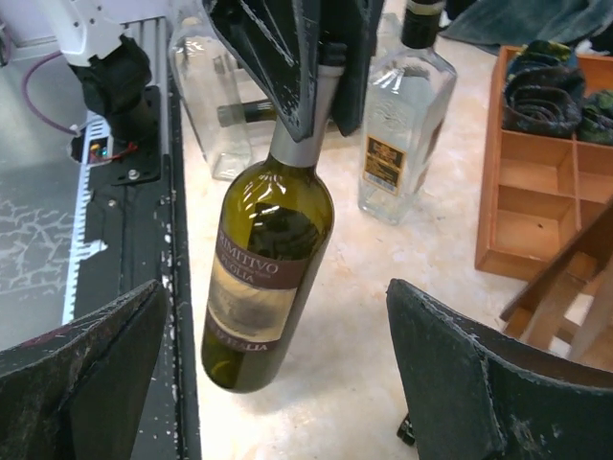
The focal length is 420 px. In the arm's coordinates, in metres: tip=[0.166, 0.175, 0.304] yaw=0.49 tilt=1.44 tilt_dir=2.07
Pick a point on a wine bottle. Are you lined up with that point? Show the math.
Wine bottle: at (277, 216)
Spot straight below the gripper: (299, 420)
Gap right in the image ≈ -0.005 m
Gap up in the image ≈ 0.078 m
Image right, in the arm's axes = (cos(yaw), sin(yaw)) = (cos(0.49), sin(0.49)) = (0.882, 0.471)
Image up, in the arm's axes = (-sin(yaw), cos(yaw)) = (-0.471, 0.882)
Move = gap right × image right + gap up × image up = -0.005 × (0.882, 0.471) + 0.078 × (-0.471, 0.882) = (-0.041, 0.066) m
Goal = tip + move = (0.166, 0.175) + (-0.041, 0.066) = (0.125, 0.241) m
Length of the move = √((-0.041)² + 0.066²) = 0.078 m
Lined up (within 0.02 m)? 0.078 ≥ 0.02, so no
